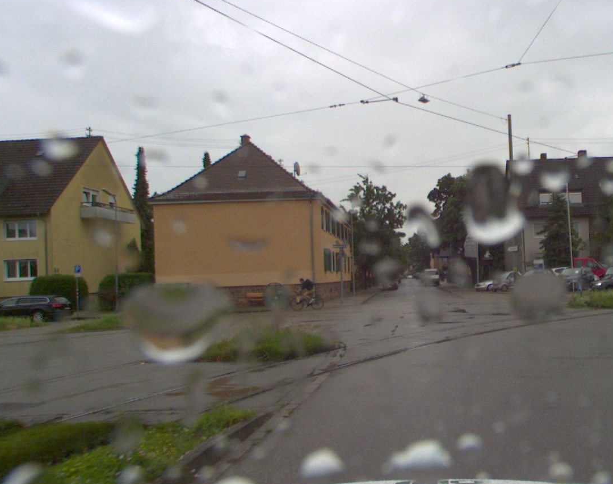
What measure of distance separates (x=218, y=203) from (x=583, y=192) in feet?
118

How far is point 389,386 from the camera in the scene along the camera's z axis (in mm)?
7500

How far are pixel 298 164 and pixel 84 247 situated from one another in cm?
1814

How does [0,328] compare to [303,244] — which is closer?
[0,328]

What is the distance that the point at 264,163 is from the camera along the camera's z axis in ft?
126

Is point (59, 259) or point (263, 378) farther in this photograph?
point (59, 259)

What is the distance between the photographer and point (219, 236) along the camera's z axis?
36508 millimetres

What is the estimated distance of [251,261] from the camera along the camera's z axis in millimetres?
36088

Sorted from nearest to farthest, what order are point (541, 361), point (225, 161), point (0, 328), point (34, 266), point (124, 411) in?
point (124, 411), point (541, 361), point (0, 328), point (225, 161), point (34, 266)

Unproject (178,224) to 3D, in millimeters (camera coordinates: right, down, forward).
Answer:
(-7416, -980, 37019)

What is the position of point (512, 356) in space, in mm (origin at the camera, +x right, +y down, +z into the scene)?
(3769, 2055, 9409)

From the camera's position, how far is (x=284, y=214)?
3586cm

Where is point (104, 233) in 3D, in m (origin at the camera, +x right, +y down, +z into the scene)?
(-15.37, -0.54, 49.09)

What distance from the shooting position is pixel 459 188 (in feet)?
164

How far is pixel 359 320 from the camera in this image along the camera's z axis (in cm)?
1875

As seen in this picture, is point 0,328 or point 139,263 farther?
point 139,263

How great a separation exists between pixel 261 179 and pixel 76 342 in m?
21.0

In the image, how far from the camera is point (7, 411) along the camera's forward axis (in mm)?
7924

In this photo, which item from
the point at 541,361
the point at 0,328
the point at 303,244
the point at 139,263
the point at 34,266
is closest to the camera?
the point at 541,361

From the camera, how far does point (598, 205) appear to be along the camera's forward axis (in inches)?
1897

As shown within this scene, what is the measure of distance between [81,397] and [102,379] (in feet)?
5.02

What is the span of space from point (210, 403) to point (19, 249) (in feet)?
136

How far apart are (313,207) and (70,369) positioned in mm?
25004
